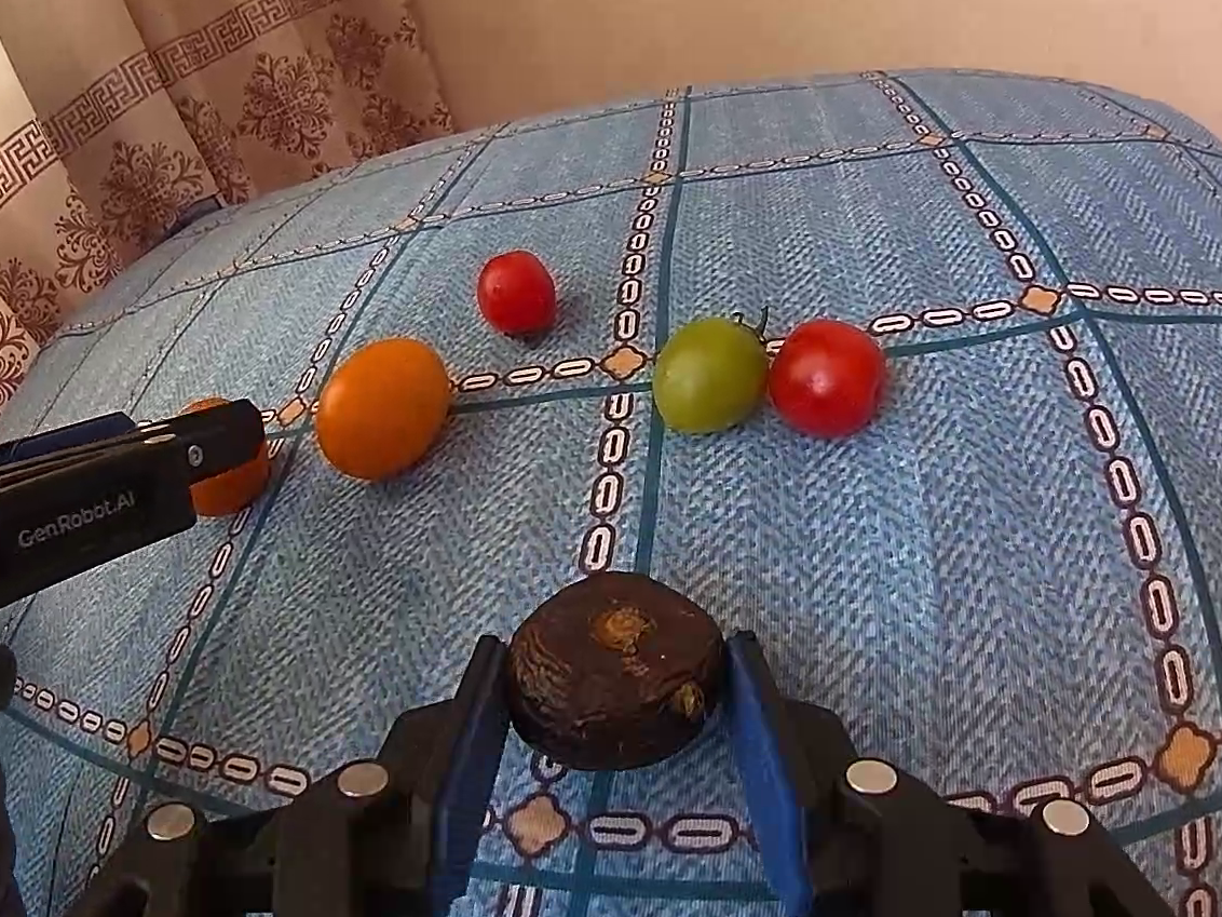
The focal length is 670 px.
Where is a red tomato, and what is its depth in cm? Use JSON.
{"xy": [829, 372], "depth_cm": 14.5}
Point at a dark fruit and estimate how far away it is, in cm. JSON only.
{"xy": [613, 664], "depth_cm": 10.6}
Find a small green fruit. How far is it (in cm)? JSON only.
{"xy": [709, 372], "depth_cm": 15.5}
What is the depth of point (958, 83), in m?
0.288
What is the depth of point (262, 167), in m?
0.637
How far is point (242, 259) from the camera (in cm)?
33.4
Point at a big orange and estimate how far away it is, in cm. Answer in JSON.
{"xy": [385, 401], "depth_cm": 17.1}
